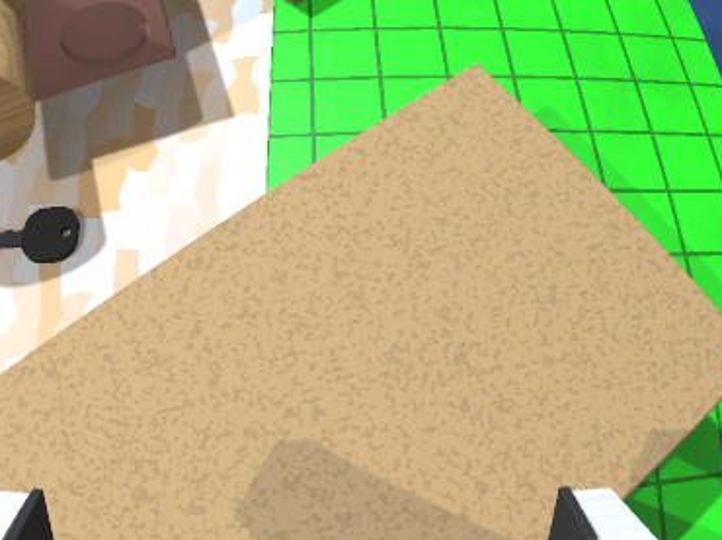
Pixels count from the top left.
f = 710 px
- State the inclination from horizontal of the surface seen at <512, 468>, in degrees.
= 0
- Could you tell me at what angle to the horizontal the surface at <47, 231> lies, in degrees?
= 0
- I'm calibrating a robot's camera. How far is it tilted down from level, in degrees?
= 65
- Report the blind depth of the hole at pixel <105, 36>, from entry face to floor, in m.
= 0.005
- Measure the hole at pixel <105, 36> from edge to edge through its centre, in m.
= 0.033
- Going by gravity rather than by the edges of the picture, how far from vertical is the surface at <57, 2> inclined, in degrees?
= 0
